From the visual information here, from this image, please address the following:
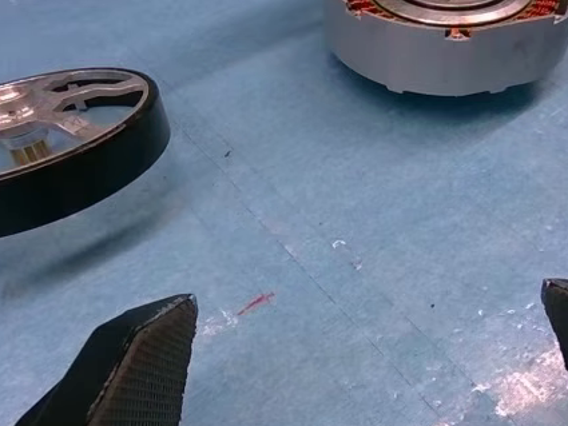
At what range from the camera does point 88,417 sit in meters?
0.065

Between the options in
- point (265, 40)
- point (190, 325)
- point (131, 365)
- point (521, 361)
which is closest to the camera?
point (131, 365)

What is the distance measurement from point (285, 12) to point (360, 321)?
0.170 m

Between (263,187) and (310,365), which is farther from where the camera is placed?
(263,187)

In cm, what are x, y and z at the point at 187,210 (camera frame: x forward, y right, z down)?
(17.4, -3.1, -0.1)

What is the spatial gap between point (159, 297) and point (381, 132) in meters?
0.097

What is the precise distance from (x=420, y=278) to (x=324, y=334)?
33mm

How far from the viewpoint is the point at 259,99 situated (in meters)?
0.210

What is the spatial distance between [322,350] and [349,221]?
4.5cm

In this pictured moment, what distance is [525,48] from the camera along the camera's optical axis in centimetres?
17.7

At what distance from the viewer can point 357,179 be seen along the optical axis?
0.581 ft

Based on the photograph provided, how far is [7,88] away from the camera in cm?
17.7

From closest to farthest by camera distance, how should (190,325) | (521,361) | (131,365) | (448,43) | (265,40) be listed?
(131,365) < (190,325) < (521,361) < (448,43) < (265,40)

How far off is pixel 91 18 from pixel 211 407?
21.6 cm

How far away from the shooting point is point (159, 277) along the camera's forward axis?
0.516 feet

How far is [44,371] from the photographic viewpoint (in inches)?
5.56

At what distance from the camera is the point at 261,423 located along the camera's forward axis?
12.7 cm

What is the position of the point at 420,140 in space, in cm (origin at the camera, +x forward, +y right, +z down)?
(18.8, 4.9, -2.6)

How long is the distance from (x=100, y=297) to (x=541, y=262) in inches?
5.10

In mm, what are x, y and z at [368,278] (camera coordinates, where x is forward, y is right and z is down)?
(151, 25, 19)

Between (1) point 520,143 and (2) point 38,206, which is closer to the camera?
(2) point 38,206

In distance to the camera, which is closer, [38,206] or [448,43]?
[38,206]

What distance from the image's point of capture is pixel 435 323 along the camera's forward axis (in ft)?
0.460
